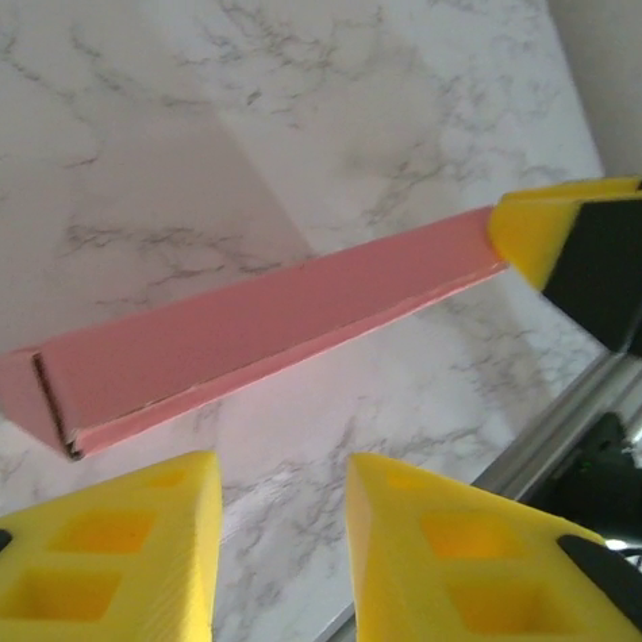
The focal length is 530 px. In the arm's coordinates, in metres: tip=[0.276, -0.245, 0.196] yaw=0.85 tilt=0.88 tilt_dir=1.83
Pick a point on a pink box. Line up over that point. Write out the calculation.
Pink box: at (93, 385)
Spot straight below the gripper: (66, 434)
Gap right in the picture ≈ -0.021 m, after correcting for the viewing angle (in raw pixels, the point is right of the landing spot)
Gap up in the picture ≈ 0.018 m
Picture right, in the arm's axes = (cos(yaw), sin(yaw)) = (cos(0.85), sin(0.85)) = (0.660, 0.751)
Picture up, in the arm's axes = (-sin(yaw), cos(yaw)) = (-0.751, 0.660)
Move = gap right × picture right + gap up × picture up = -0.021 × (0.660, 0.751) + 0.018 × (-0.751, 0.660) = (-0.027, -0.004) m
Target = tip + move = (0.276, -0.245) + (-0.027, -0.004) = (0.249, -0.249) m
Length of the move = √((-0.027)² + (-0.004)²) = 0.027 m
Lined up to begin with (within 0.02 m)? 0.027 ≥ 0.02, so no
